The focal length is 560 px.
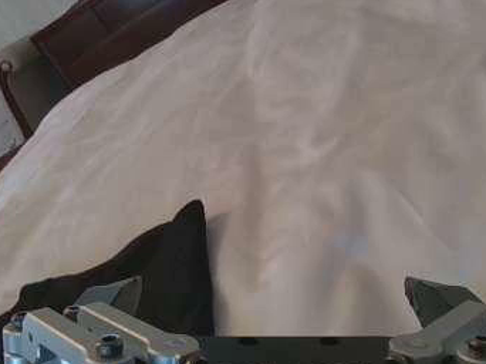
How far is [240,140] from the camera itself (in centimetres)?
53.2

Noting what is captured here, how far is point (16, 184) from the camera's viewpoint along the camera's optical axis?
0.911 m

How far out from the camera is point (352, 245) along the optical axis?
0.289 meters

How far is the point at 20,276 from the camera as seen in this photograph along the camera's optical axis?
0.537m

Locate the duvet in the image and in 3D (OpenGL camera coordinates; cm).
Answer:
(438, 101), at (12.1, 5.0, -34.2)

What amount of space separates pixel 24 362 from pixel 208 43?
915mm

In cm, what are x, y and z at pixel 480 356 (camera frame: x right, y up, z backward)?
(5.1, -3.8, -12.1)

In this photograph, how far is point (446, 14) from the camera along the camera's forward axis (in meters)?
0.502

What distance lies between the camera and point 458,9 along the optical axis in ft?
1.630

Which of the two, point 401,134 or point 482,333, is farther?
point 401,134

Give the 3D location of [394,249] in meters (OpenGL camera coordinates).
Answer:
(0.074, -0.033, -0.272)

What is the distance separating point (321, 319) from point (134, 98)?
77.2 centimetres

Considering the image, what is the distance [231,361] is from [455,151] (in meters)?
0.211

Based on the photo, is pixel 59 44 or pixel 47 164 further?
pixel 59 44

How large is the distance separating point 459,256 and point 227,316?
0.131 meters

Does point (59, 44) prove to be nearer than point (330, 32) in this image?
No

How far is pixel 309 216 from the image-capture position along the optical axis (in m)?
0.326

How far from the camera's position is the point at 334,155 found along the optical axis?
1.238ft
